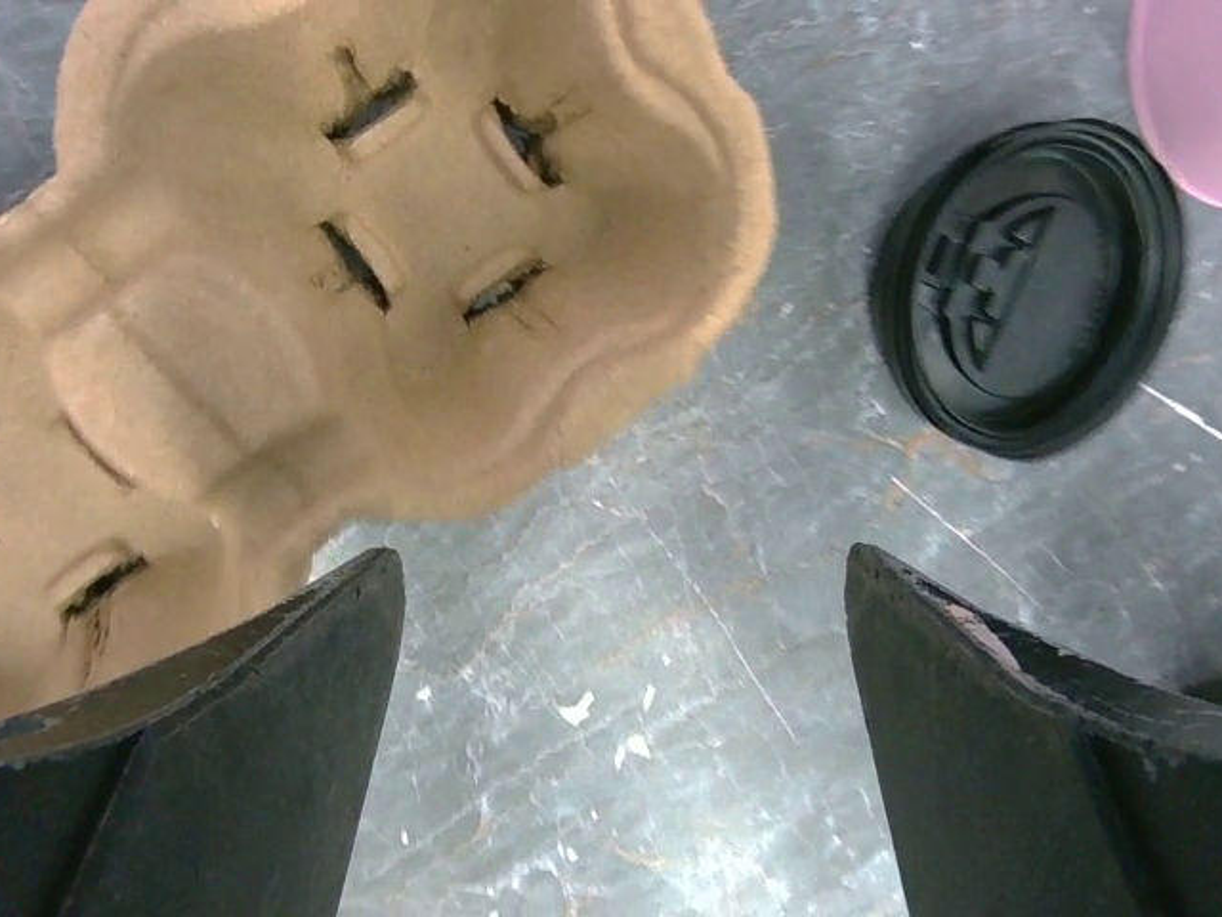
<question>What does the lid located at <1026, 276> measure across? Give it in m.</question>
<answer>Close to 0.09m.</answer>
